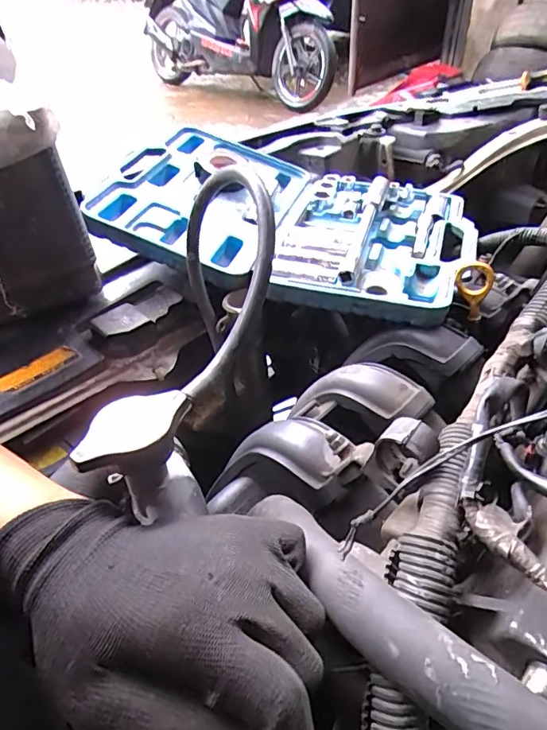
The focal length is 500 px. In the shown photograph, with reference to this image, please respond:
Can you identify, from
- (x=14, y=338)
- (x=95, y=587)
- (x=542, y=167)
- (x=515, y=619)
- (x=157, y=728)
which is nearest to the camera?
(x=157, y=728)

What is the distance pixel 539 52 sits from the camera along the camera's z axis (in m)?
2.215

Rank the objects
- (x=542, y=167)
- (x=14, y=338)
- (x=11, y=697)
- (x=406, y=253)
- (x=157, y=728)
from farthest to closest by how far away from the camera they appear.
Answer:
1. (x=542, y=167)
2. (x=406, y=253)
3. (x=14, y=338)
4. (x=11, y=697)
5. (x=157, y=728)

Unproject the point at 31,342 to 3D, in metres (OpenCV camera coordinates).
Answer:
(-0.223, -0.021, 0.461)

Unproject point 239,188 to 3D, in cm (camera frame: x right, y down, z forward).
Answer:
(-3.7, -19.4, 55.2)

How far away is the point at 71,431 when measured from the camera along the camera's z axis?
0.432 metres

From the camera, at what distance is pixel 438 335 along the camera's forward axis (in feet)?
1.427

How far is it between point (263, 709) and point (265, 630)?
1.04 inches

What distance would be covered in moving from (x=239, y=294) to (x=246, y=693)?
35.5 centimetres

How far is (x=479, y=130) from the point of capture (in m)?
0.660

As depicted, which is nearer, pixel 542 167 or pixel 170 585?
pixel 170 585

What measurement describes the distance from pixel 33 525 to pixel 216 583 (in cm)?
9.2

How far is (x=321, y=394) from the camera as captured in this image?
16.39 inches

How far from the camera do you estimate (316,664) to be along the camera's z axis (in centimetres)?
20.4

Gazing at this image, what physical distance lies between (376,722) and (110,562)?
13.7cm

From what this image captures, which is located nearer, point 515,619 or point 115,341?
point 515,619

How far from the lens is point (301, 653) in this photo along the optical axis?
0.658ft

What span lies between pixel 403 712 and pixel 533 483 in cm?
13.8

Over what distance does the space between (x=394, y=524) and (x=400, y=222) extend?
1.219 feet

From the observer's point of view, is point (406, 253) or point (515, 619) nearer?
point (515, 619)

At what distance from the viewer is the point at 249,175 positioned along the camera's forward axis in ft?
1.117

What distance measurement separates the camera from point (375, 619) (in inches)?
8.46

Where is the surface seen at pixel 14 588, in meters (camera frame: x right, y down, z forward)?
(-0.112, 0.096, 0.217)
